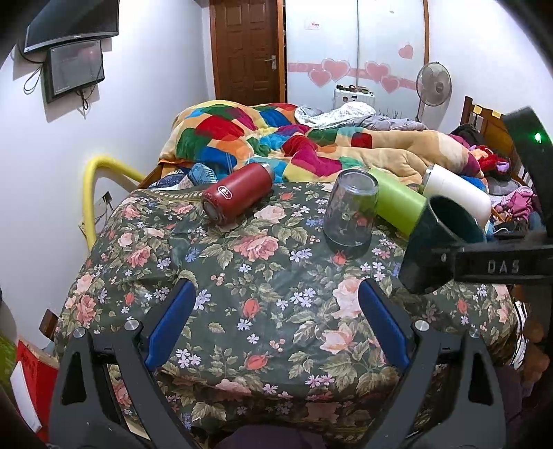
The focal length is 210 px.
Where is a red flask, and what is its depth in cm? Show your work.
Location: (238, 193)
Edges: (228, 175), (248, 207)
Size in pixels = sqrt((248 - 228)^2 + (207 - 175)^2) = 38 px
Real size ≈ 5.7 cm
Distance = focal length * real size / size in pixels = 210 * 5.7 / 38 = 31.5 cm
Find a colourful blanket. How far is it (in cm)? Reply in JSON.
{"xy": [263, 135], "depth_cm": 85.3}
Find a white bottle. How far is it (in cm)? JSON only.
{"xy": [456, 193], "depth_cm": 24.7}
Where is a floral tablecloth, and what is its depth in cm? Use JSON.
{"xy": [242, 276], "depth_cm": 25.1}
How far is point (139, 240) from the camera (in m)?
0.346
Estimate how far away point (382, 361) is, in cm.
16.2
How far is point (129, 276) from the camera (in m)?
0.285
